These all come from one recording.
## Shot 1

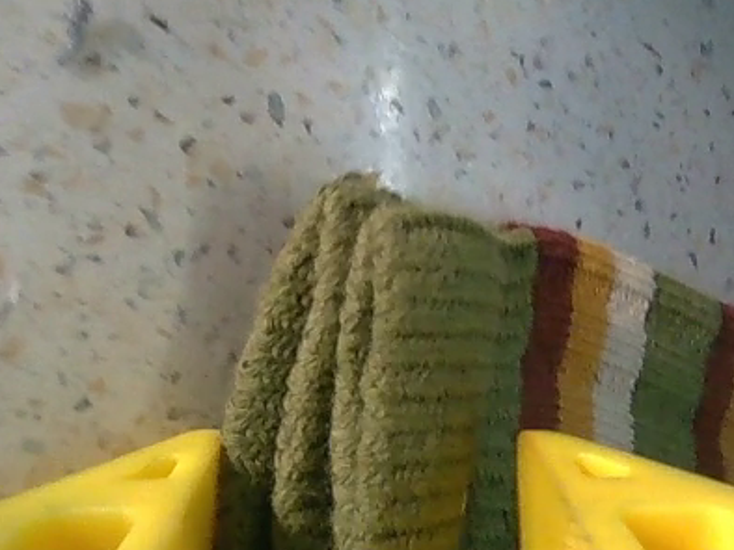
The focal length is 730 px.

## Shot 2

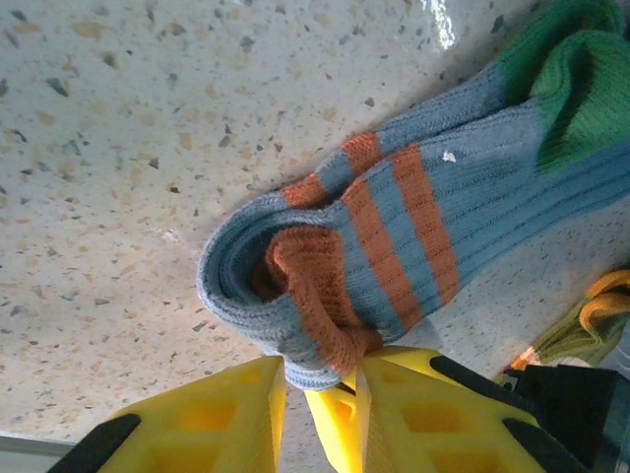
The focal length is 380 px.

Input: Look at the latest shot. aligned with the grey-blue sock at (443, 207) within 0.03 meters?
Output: No
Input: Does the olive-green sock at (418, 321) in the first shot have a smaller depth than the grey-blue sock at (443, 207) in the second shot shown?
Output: Yes
